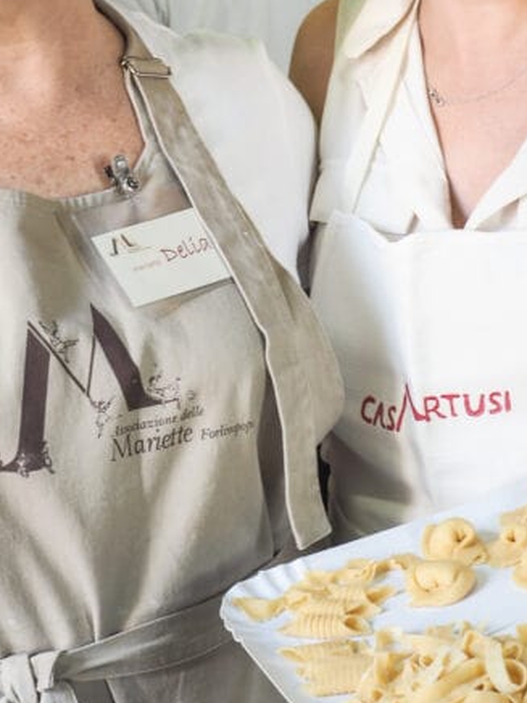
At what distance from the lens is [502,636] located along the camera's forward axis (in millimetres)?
1258

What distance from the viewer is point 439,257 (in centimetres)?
150

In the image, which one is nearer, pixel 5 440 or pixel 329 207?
pixel 5 440

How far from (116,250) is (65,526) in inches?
8.5

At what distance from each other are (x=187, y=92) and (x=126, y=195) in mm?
157

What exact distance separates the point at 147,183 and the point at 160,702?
41 centimetres

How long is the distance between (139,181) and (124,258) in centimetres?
9

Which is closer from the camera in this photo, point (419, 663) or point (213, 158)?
point (419, 663)

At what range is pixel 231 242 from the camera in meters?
1.38

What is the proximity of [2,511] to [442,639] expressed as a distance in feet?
1.09

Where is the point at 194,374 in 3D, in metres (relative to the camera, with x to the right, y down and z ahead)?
(-0.05, 0.02, 1.30)

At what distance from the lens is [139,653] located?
129 centimetres

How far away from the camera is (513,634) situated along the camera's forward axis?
4.15ft

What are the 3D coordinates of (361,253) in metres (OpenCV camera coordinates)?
(0.09, -0.09, 1.53)

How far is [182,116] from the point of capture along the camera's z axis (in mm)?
1430

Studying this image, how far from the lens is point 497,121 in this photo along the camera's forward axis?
1566 mm

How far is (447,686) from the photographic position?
3.86ft

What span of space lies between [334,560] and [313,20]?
2.11 ft

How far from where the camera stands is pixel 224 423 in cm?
131

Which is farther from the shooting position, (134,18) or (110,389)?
(134,18)

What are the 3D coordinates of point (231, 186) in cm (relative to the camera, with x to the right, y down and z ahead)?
(-3, -14, 147)
